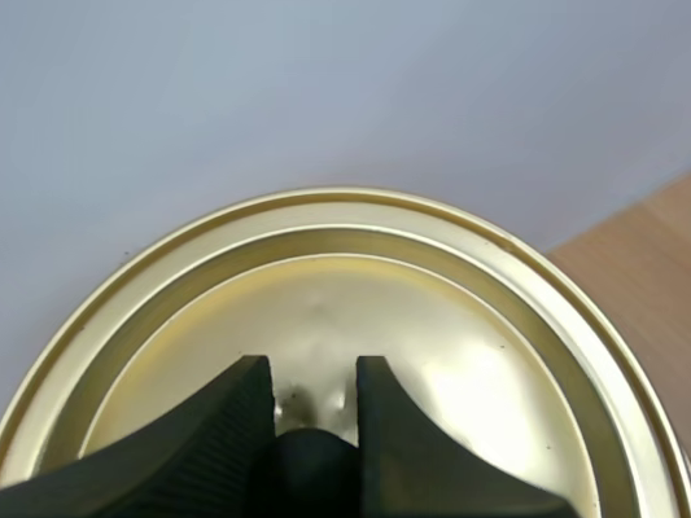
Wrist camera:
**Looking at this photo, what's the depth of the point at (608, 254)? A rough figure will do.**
0.34 metres

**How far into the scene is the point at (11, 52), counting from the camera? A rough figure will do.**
0.25 metres

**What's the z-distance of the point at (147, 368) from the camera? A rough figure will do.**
0.15 metres

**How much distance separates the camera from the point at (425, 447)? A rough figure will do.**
0.07 metres

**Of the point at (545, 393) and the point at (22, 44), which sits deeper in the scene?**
the point at (22, 44)

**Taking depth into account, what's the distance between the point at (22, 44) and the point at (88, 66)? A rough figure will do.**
0.03 metres

